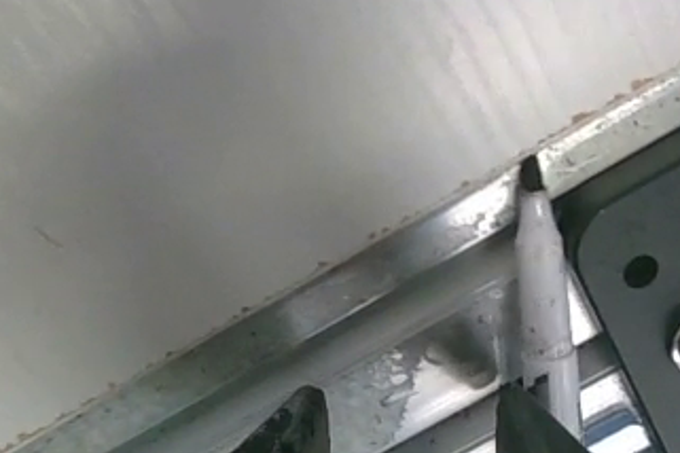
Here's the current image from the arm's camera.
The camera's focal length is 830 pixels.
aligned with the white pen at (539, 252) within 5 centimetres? Yep
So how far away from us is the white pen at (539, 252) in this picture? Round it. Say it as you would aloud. Fourteen centimetres
